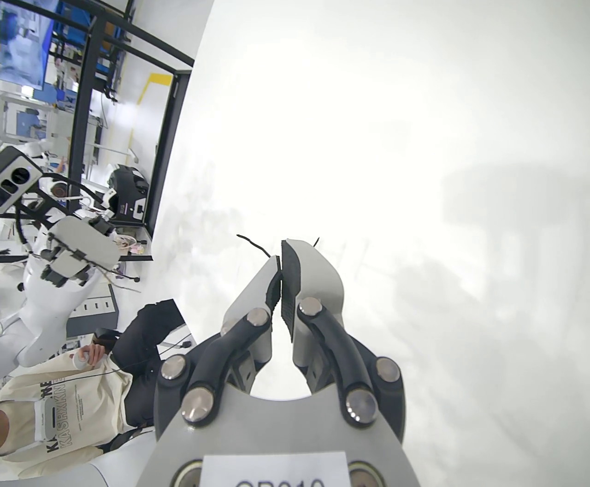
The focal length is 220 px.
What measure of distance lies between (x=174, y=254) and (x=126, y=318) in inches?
105.99

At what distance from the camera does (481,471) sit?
134 mm

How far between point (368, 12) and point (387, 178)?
0.173 meters

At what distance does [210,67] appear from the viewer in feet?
1.245

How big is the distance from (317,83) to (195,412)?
0.287 metres

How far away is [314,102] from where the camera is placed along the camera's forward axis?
9.26 inches

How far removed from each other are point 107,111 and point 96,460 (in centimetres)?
445.6

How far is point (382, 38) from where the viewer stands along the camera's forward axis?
186 mm

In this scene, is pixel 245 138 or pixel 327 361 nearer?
pixel 327 361

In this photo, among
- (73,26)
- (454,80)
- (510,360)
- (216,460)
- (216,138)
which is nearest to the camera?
(216,460)

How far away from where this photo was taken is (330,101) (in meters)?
0.222

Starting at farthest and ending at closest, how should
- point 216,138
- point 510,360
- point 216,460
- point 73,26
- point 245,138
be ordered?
point 73,26 → point 216,138 → point 245,138 → point 510,360 → point 216,460

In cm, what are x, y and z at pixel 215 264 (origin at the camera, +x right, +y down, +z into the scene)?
(-11.3, 3.0, 35.5)

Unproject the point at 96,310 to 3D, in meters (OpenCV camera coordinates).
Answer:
(-2.160, 0.720, 2.491)

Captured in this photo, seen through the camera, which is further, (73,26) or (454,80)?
(73,26)

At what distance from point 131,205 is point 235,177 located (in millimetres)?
2031

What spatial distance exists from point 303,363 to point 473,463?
16.9 cm

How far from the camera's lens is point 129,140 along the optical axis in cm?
272.2

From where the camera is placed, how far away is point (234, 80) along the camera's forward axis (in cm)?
33.2

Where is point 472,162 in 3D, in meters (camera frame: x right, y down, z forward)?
(0.129, -0.059, 0.145)

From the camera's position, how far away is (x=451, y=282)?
0.504 ft

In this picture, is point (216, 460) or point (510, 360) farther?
point (510, 360)

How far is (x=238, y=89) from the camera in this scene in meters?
0.326
